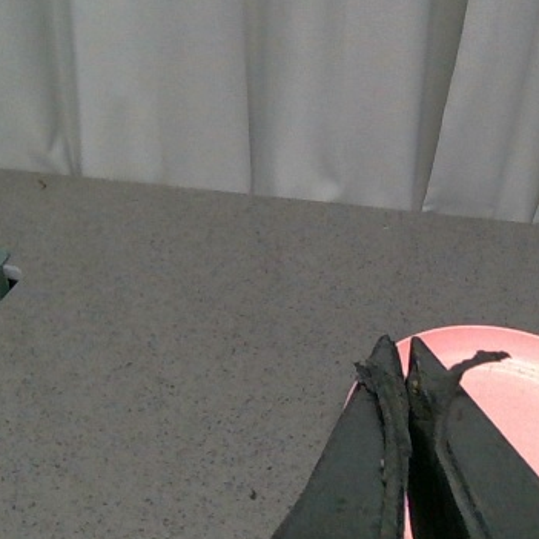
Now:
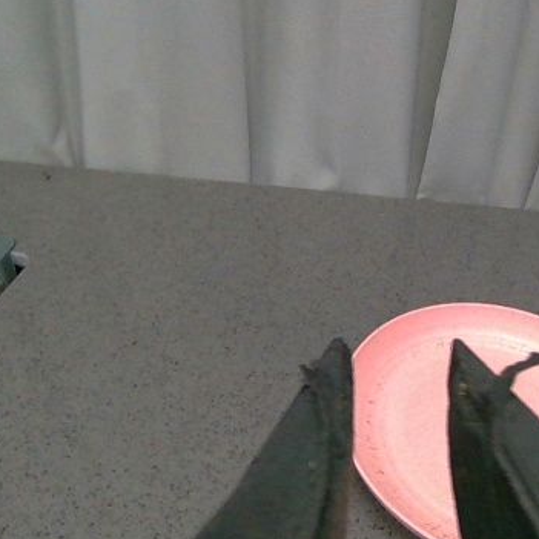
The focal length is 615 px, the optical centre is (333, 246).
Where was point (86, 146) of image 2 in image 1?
[83, 154]
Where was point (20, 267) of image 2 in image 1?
[13, 282]
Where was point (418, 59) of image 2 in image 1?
[425, 68]
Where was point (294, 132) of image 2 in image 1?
[296, 142]
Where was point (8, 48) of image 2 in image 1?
[3, 53]
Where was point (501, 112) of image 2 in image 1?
[510, 124]
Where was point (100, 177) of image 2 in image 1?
[97, 186]
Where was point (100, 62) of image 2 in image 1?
[98, 68]
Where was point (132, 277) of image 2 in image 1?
[128, 292]
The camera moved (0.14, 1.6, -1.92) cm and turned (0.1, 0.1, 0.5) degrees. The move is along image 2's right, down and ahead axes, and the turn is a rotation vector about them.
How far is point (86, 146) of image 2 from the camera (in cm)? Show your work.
In image 1: (83, 154)
Lens distortion: small
With the camera's turn undone = (83, 154) rotated by (-0.1, -0.1, -0.5) degrees = (81, 157)
Disparity in y = 157 - 146 = 11 px
Pixels from centre = 157 - 246 = -89 px
Depth = (focal length × move down - pixels from centre × move ahead) / disparity = (615 × 1.6 - (-89) × (-1.92)) / 11 = (984 - 170.88) / 11 = 813.12 / 11 = 73.9 cm
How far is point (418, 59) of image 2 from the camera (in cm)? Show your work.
In image 1: (425, 68)
Lens distortion: small
With the camera's turn undone = (425, 68) rotated by (-0.1, -0.1, -0.5) degrees = (422, 68)
Disparity in y = 68 - 59 = 9 px, too small to triangulate
Depth ≈ 64.7 cm
